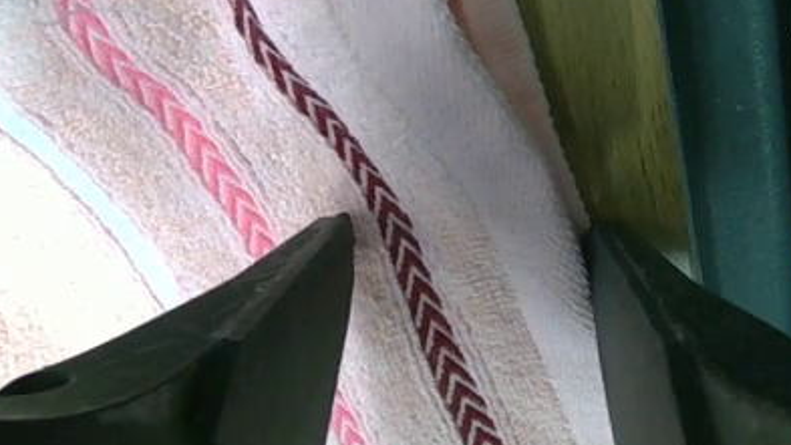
How far back from the lens is the towel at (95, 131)?
1: 24.7 cm 2: 15.2 cm
2
For alignment with the towel, is a rightward move of the end effector required?
1: No 2: Yes
1
